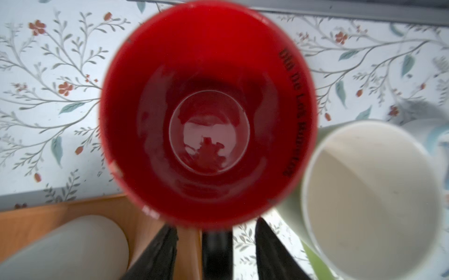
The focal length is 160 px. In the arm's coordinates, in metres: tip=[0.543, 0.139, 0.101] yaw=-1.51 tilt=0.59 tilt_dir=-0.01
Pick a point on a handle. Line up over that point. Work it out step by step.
Handle: at (217, 240)
Going straight down, the gripper lands at: (214, 226)
Offset right in the picture ≈ 0.001 m
Offset up in the picture ≈ -0.002 m
Picture right, in the arm's axes = (cos(yaw), sin(yaw)) = (cos(-1.51), sin(-1.51)) = (0.061, -0.998)
Picture up, in the arm's axes = (-sin(yaw), cos(yaw)) = (0.998, 0.061)
Move = offset right × picture right + offset up × picture up = 0.001 × (0.061, -0.998) + (-0.002) × (0.998, 0.061) = (-0.002, -0.001) m
Target = tip + move = (0.543, 0.139) + (-0.002, -0.001) = (0.541, 0.138) m
Distance to move = √((-0.002)² + (-0.001)²) = 0.002 m
Lined up already (within 0.02 m)? 0.002 < 0.02, so yes
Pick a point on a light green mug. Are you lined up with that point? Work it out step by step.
Light green mug: at (362, 204)
Going straight down, the gripper lands at: (214, 226)
Offset right in the picture ≈ 0.110 m
Offset up in the picture ≈ 0.004 m
Picture right, in the arm's axes = (cos(yaw), sin(yaw)) = (cos(-1.51), sin(-1.51)) = (0.061, -0.998)
Picture up, in the arm's axes = (-sin(yaw), cos(yaw)) = (0.998, 0.061)
Move = offset right × picture right + offset up × picture up = 0.110 × (0.061, -0.998) + 0.004 × (0.998, 0.061) = (0.011, -0.110) m
Target = tip + move = (0.543, 0.139) + (0.011, -0.110) = (0.554, 0.029) m
Distance to move = √(0.011² + (-0.110)²) = 0.111 m
Lined up (within 0.02 m)? 0.111 ≥ 0.02, so no
